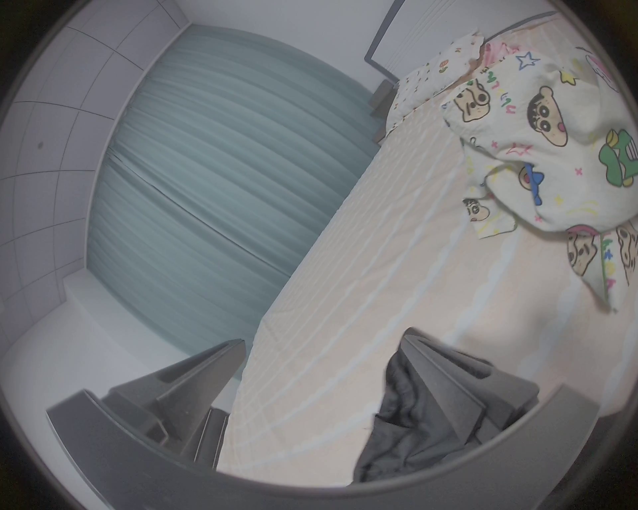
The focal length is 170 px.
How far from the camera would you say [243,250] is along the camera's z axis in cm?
135.3

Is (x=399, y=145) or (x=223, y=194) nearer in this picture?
(x=399, y=145)

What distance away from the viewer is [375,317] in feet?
0.817

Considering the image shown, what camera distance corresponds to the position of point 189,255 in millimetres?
1311

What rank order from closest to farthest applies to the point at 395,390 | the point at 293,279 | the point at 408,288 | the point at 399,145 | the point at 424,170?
1. the point at 395,390
2. the point at 408,288
3. the point at 424,170
4. the point at 399,145
5. the point at 293,279

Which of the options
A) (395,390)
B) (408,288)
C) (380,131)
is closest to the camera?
(395,390)

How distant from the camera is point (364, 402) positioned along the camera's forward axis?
16.7 cm

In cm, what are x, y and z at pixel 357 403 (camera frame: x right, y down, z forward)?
(4.9, 18.7, 17.4)

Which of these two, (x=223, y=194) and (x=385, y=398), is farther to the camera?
(x=223, y=194)

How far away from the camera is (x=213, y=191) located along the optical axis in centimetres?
119.7

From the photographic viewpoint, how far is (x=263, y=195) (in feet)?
4.110

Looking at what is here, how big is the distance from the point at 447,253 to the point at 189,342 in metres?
2.301

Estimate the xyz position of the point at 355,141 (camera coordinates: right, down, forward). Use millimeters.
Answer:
(296, -921, 1231)

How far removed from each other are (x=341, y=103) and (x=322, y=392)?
173.5 cm

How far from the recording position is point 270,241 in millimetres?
1348

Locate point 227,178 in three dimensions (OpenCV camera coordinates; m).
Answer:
(-0.721, -0.605, 1.184)

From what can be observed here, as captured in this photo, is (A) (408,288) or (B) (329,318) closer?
(A) (408,288)

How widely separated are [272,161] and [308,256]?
31.41 inches

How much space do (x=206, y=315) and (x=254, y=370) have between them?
119.2 centimetres

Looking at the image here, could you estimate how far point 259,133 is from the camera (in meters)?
1.116

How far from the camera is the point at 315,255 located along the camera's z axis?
2.785 feet

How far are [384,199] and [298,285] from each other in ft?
1.786

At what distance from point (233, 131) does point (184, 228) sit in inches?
35.32
